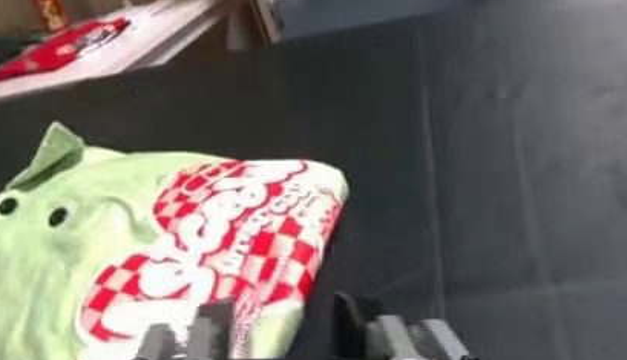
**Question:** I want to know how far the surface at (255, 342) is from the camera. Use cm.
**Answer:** Around 22.9 cm.

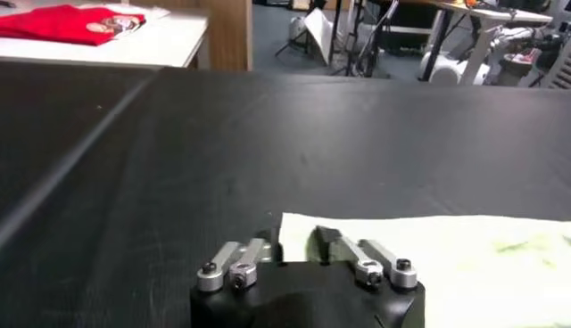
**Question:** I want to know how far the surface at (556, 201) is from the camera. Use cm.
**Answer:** Around 30.1 cm.

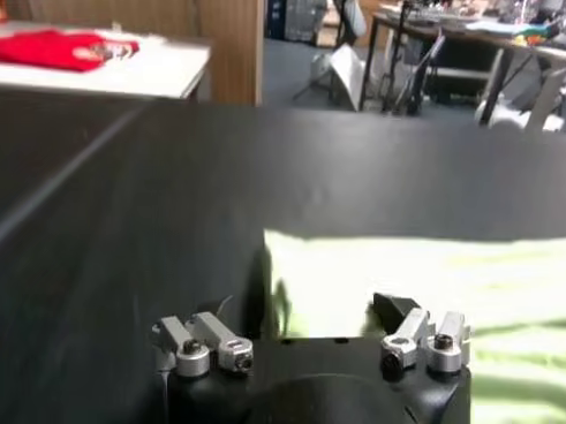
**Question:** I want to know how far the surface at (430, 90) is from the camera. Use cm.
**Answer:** Around 382.2 cm.

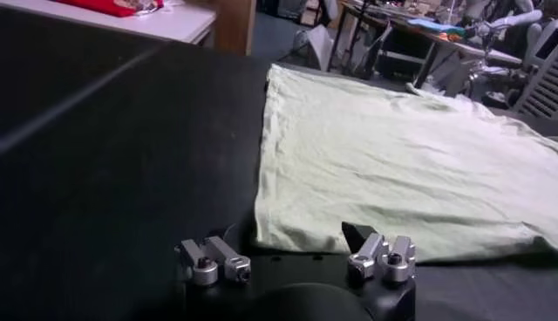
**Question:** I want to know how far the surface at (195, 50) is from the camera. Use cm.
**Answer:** Around 58.8 cm.

